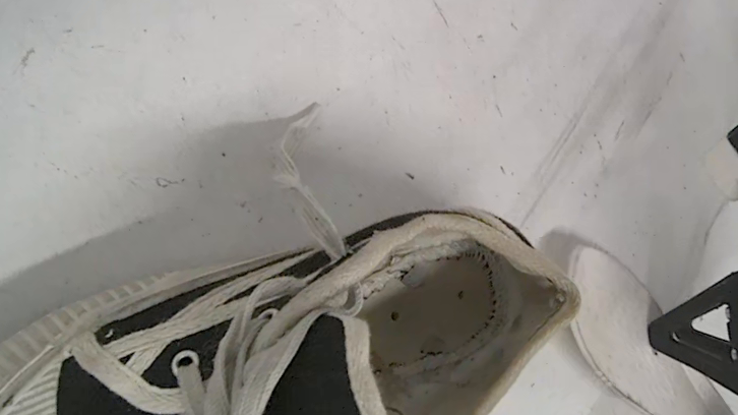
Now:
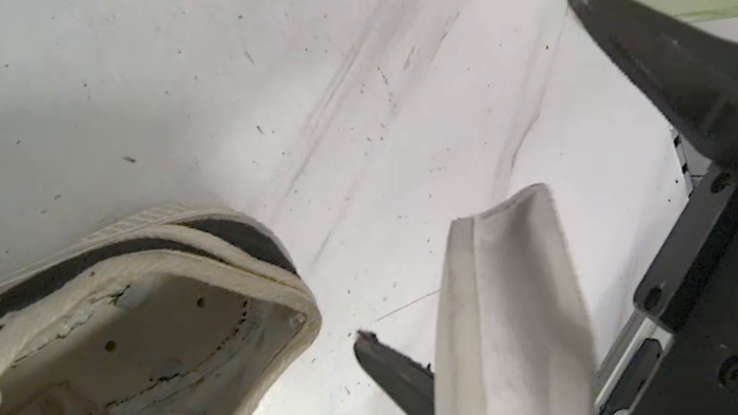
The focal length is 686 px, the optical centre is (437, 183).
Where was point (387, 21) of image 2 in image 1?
[603, 97]
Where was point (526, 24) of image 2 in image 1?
[716, 116]
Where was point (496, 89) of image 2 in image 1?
[692, 170]
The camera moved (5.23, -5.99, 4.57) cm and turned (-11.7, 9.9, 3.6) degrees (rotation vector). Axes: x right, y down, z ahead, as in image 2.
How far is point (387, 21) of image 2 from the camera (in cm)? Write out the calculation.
Same point in image 1: (603, 97)
Lens distortion: small, but non-square pixels can throw off triangulation
Estimated depth ~ 38.4 cm
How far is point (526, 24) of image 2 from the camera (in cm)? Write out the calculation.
Same point in image 1: (716, 116)
Lens distortion: small, but non-square pixels can throw off triangulation
Estimated depth ~ 47.6 cm
